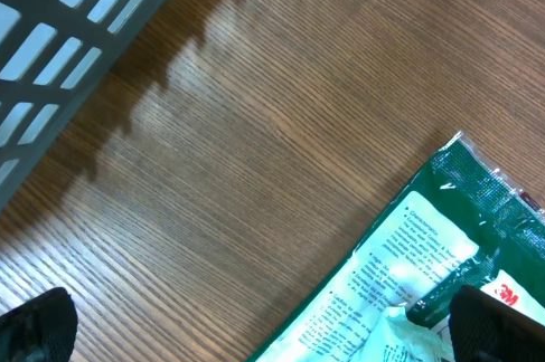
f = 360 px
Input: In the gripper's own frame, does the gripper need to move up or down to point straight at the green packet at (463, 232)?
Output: down
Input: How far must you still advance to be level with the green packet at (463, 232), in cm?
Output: 11.3
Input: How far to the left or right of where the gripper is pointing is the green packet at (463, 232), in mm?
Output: right 121
